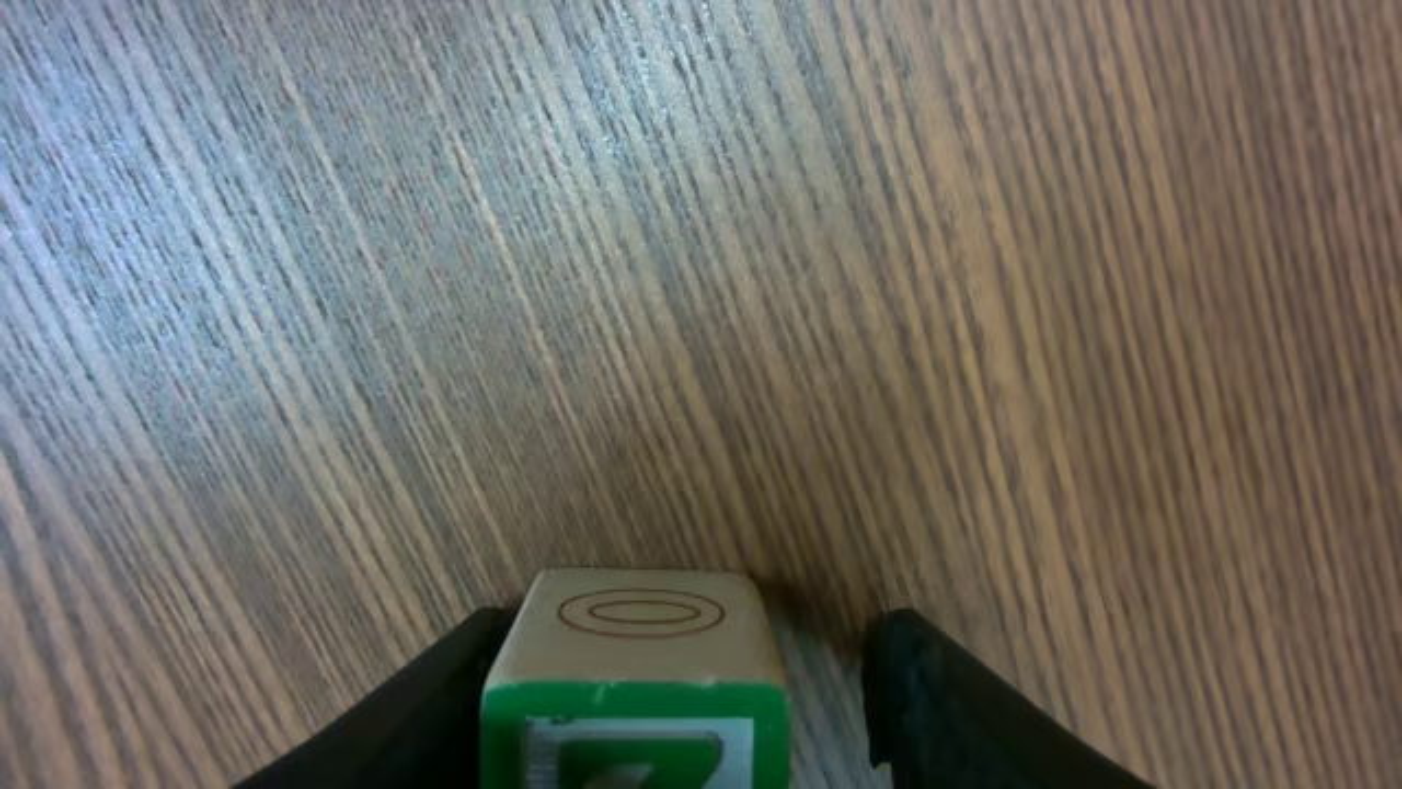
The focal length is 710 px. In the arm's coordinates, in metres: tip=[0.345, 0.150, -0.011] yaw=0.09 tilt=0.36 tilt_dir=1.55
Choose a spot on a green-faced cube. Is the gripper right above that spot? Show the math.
Green-faced cube: pixel (636, 700)
Where the gripper would land: (695, 647)
Offset right in the picture ≈ -0.007 m
Offset up in the picture ≈ 0.007 m (as if seen from straight overhead; perspective puts the point's pixel below the landing spot)
Picture right, in the arm's axes = (cos(yaw), sin(yaw)) = (cos(0.09), sin(0.09)) = (0.996, 0.090)
Picture up, in the arm's axes = (-sin(yaw), cos(yaw)) = (-0.090, 0.996)
Move = offset right · picture right + offset up · picture up = -0.007 · (0.996, 0.090) + 0.007 · (-0.090, 0.996) = (-0.008, 0.006) m
New position = tip + move = (0.345, 0.150) + (-0.008, 0.006) = (0.337, 0.156) m
Distance to move = √((-0.008)² + 0.006²) = 0.010 m
Lined up (within 0.02 m)? 0.010 < 0.02, so yes
